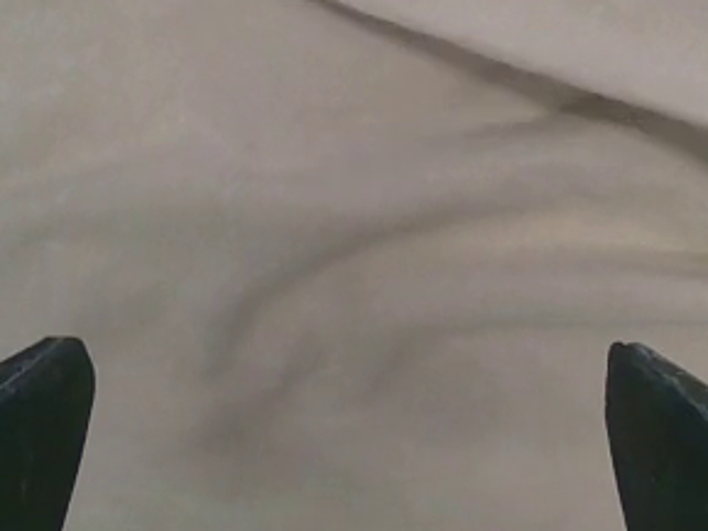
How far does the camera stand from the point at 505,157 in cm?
21.4

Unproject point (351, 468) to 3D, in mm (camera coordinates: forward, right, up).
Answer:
(215, 0, -45)

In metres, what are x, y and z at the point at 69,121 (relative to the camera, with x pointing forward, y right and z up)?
(0.215, -0.063, 0.032)

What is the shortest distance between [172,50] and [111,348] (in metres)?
0.07

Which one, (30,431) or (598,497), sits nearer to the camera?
(30,431)

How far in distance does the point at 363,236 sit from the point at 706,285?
3.09 inches

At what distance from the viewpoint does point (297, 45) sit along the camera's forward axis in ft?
0.71

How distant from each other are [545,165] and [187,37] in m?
0.09

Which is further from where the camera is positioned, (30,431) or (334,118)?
(334,118)

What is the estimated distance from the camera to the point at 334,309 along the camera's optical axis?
0.701 ft

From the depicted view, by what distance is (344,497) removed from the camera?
215 mm

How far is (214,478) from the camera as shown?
0.704 ft

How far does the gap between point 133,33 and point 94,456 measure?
95 mm

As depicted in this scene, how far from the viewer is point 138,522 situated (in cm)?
21.5

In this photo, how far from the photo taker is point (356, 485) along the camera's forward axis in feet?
0.71

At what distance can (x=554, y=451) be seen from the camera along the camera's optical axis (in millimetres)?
215

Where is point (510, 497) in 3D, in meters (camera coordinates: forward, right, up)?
(0.215, 0.035, -0.052)

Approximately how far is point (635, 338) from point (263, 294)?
0.08 metres

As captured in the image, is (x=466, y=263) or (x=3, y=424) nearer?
(x=3, y=424)

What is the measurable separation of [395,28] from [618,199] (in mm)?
64

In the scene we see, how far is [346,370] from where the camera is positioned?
214 millimetres
